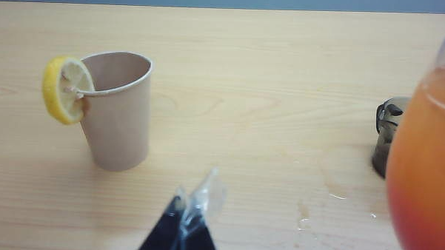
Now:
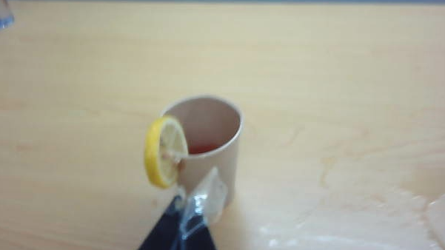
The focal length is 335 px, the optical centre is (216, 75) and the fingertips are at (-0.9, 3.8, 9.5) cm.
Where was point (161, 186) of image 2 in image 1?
[62, 120]
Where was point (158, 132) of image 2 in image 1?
[59, 64]
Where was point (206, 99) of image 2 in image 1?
[120, 53]
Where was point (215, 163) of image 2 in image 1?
[120, 102]
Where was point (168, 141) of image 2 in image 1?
[73, 79]
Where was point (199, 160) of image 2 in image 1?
[102, 97]
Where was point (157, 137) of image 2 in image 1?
[58, 68]
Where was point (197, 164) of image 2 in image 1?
[101, 103]
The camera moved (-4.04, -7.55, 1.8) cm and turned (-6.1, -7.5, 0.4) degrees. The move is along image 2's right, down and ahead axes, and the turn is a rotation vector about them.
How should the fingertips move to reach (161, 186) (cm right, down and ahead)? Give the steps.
Match in image 1: (62, 120)
Lens distortion: small
Without the rotation = (62, 120) rotated by (6.1, 7.5, -0.4) degrees = (114, 84)
Parallax in y = 84 - 186 = -102 px
Pixels from centre = 84 - 75 = 9 px
Depth = (focal length × move down - pixels from centre × move ahead) / parallax = (335 × (-7.55) - 9 × 1.8) / (-102) = (-2529.25 - 16.2) / (-102) = -2545.45 / (-102) = 25.0 cm
Right of the camera = (x - centre x) × depth / focal length = (161 - 216) × 25.0 / 335 = -4.1 cm
Down from the camera = (y - centre y) × depth / focal length = (186 - 75) × 25.0 / 335 = 8.3 cm
From the fingertips = (right, down, depth) - fingertips = (-4.1, 8.3, 25.0) - (-0.9, 3.8, 9.5) = (-3.2, 4.5, 15.5) cm
Is that point where the fingertips would close? no
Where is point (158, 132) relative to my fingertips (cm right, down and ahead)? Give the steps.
Match in image 1: (59, 64)
Lens distortion: small
Without the rotation = (59, 64) rotated by (6.1, 7.5, -0.4) degrees = (108, 30)
Parallax in y = 30 - 132 = -102 px
Pixels from centre = 30 - 75 = -45 px
Depth = (focal length × move down - pixels from centre × move ahead) / parallax = (335 × (-7.55) - (-45) × 1.8) / (-102) = (-2529.25 - (-81)) / (-102) = -2448.25 / (-102) = 24.0 cm
Right of the camera = (x - centre x) × depth / focal length = (158 - 216) × 24.0 / 335 = -4.2 cm
Down from the camera = (y - centre y) × depth / focal length = (132 - 75) × 24.0 / 335 = 4.1 cm
From the fingertips = (right, down, depth) - fingertips = (-4.2, 4.1, 24.0) - (-0.9, 3.8, 9.5) = (-3.3, 0.3, 14.5) cm
Is that point where the fingertips would close? no
